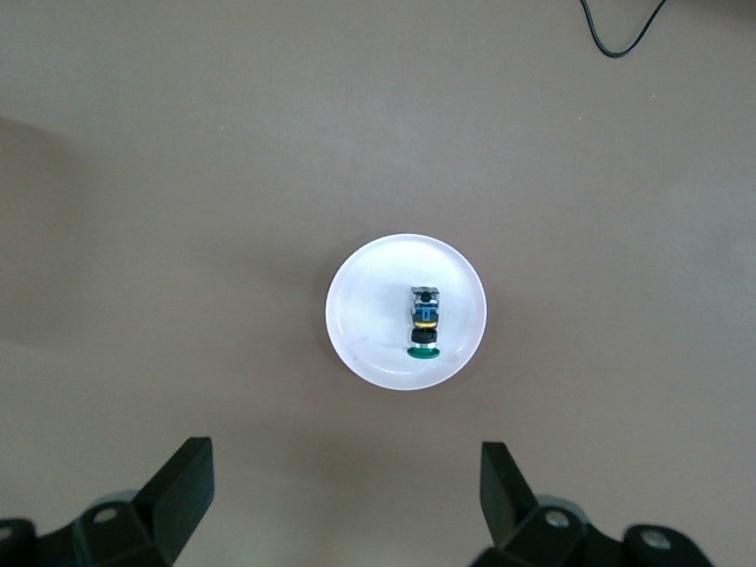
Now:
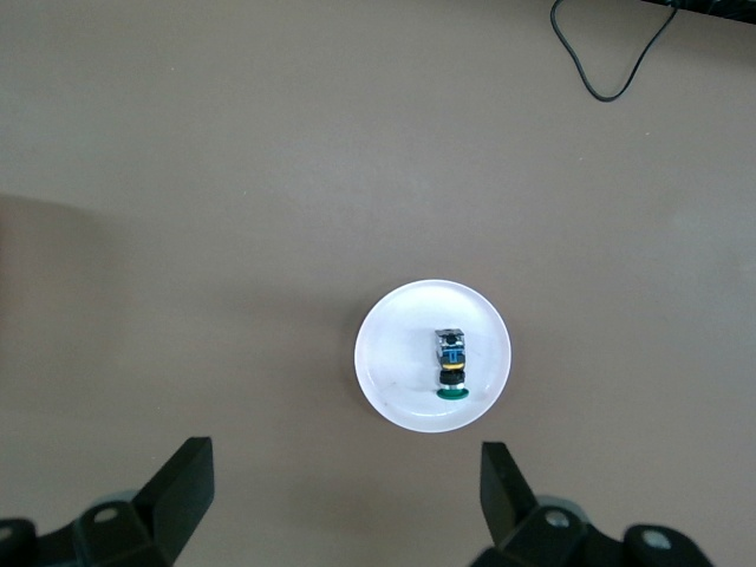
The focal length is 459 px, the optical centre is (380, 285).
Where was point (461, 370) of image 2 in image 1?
[433, 329]
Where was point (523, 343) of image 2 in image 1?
[501, 307]
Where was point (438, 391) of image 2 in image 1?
[409, 349]
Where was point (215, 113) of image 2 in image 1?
[194, 39]
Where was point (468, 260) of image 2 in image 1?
[451, 217]
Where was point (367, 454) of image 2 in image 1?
[333, 406]
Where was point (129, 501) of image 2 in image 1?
on the gripper
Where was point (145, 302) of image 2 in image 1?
[114, 236]
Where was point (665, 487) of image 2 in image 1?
[629, 461]
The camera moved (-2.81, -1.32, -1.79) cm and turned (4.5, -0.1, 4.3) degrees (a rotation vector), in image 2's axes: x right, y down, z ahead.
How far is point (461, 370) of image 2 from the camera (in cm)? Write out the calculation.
In image 1: (433, 329)
Lens distortion: small
Without the rotation = (433, 329) rotated by (-4.5, 0.1, -4.3) degrees = (439, 362)
Shift in x = 439 - 461 = -22 px
Pixels from centre = 439 - 380 = 59 px
Depth = (focal length · move right - pixels from centre · move ahead) / shift = (459 · (-2.81) - 59 · (-1.79)) / (-22) = (-1289.79 - (-105.61)) / (-22) = -1184.18 / (-22) = 53.8 cm
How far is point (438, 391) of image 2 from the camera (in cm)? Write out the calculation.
In image 1: (409, 349)
Lens distortion: small
Without the rotation = (409, 349) rotated by (-4.5, 0.1, -4.3) degrees = (416, 384)
Shift in x = 416 - 438 = -22 px
Pixels from centre = 416 - 380 = 36 px
Depth = (focal length · move right - pixels from centre · move ahead) / shift = (459 · (-2.81) - 36 · (-1.79)) / (-22) = (-1289.79 - (-64.44)) / (-22) = -1225.35 / (-22) = 55.7 cm
